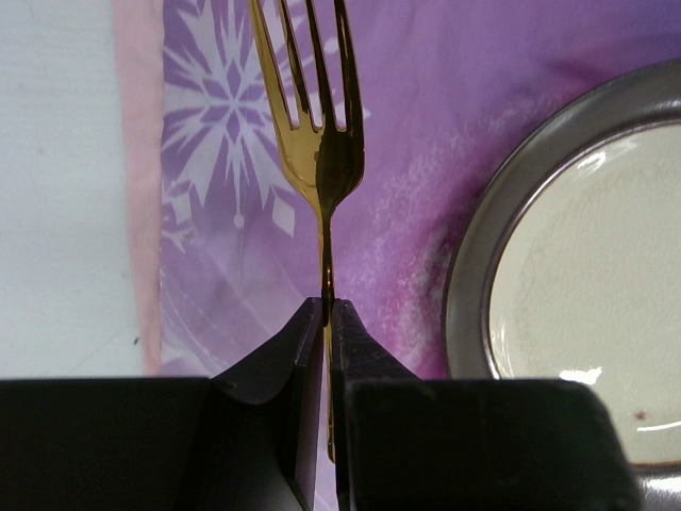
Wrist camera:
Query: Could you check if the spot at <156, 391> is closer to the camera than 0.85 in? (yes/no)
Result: no
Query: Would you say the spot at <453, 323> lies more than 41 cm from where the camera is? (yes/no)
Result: no
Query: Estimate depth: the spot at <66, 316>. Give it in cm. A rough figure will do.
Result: 23 cm.
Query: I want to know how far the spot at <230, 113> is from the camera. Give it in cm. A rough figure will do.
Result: It's 20 cm away.
